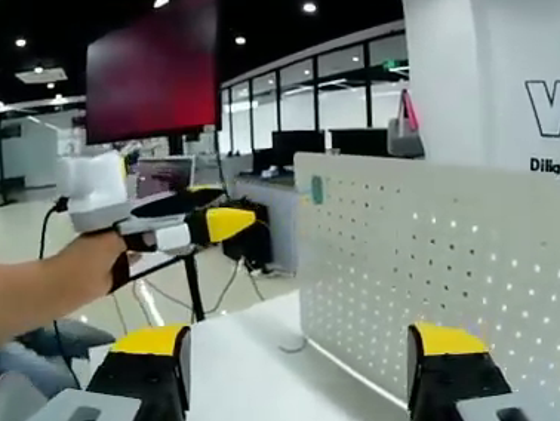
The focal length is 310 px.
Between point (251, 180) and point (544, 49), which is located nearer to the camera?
point (544, 49)

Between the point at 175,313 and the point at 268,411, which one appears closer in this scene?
the point at 268,411

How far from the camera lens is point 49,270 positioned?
0.249 metres

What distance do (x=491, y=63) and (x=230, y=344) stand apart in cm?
281.2

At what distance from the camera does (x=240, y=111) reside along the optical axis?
5994 millimetres

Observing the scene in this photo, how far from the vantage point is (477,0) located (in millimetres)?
1846

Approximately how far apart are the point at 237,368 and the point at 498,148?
2.641 metres

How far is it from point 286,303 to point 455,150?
2.209m

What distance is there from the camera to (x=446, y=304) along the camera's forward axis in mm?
315

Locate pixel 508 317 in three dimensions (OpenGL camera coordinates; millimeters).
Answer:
(232, -118, -246)

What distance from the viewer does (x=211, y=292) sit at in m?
2.415

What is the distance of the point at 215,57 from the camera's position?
59.6 cm

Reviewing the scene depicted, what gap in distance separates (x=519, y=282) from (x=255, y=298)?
2.179m

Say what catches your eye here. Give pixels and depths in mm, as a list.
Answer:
- dark red screen (157,65): 675 mm
- pegboard panel (529,261): 224 mm
- white table (249,395): 454 mm

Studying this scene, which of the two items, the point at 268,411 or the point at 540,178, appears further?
the point at 268,411

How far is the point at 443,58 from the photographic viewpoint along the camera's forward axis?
2.156 m

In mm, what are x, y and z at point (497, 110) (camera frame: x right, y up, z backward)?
(1829, 812, -2078)

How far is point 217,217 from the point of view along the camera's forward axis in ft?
0.975
